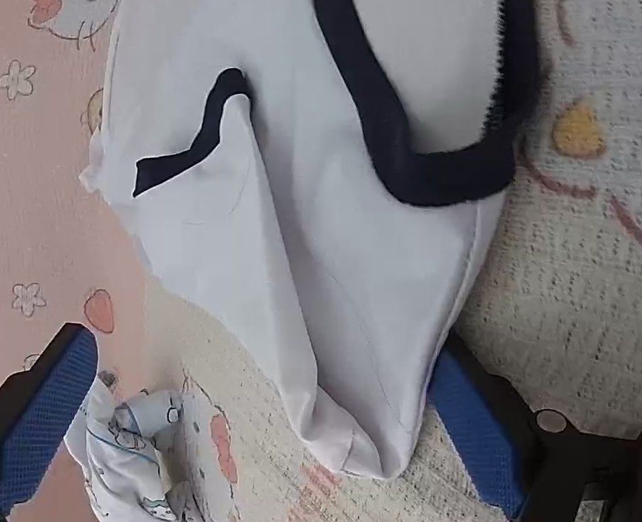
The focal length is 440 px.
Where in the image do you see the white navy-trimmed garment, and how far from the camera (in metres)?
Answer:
(262, 40), 0.159 metres
